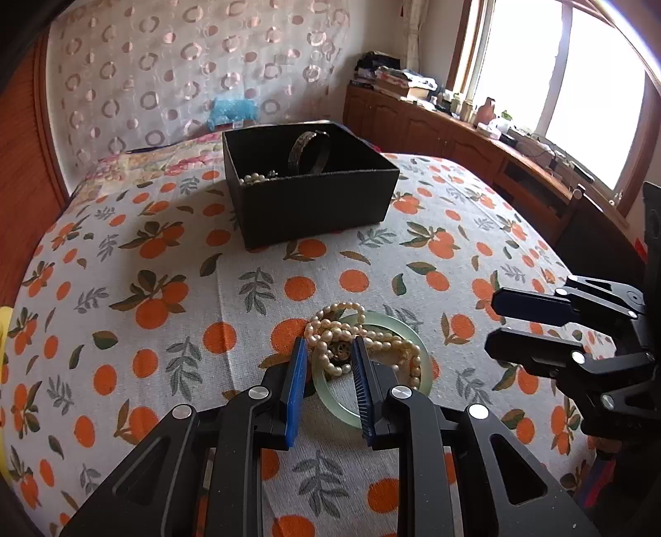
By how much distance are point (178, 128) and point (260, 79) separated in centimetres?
71.3

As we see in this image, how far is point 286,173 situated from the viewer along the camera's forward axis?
265 millimetres

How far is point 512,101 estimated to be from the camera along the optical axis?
1.066 m

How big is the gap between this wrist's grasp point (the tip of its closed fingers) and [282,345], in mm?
29

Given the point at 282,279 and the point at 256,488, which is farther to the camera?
the point at 282,279

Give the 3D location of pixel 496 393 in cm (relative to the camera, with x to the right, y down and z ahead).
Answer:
(11.3, 7.6, 13.3)

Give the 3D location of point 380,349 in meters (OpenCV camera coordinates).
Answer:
(0.029, 0.040, 0.143)

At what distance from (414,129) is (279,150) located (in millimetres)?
1512

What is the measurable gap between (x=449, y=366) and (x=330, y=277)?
10.2cm

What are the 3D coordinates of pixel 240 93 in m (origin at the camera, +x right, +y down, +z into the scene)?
(-0.681, -1.421, 1.457)

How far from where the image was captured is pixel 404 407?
70mm

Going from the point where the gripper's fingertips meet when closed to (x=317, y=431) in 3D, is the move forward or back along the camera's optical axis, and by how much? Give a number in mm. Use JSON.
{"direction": "back", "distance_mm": 18}

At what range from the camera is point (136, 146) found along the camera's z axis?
4.231 feet

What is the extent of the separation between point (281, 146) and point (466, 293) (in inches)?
9.17

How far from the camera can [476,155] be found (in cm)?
106.7

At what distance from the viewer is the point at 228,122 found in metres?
1.454

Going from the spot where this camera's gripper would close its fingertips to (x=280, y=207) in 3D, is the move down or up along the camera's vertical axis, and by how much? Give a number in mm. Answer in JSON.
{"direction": "up", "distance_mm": 85}

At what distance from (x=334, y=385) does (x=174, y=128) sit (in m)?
2.081

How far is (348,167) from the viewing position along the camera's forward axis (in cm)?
24.4

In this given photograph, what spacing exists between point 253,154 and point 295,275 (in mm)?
155

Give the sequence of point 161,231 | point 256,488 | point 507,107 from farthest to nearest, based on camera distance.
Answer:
1. point 507,107
2. point 161,231
3. point 256,488

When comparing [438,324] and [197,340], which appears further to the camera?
[438,324]

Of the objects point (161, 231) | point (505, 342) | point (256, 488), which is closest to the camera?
point (256, 488)

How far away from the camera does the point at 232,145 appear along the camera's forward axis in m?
0.218

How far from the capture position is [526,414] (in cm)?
12.2

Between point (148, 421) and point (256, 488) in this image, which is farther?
point (148, 421)

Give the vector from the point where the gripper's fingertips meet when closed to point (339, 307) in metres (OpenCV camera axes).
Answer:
(0.006, -0.018, 0.026)
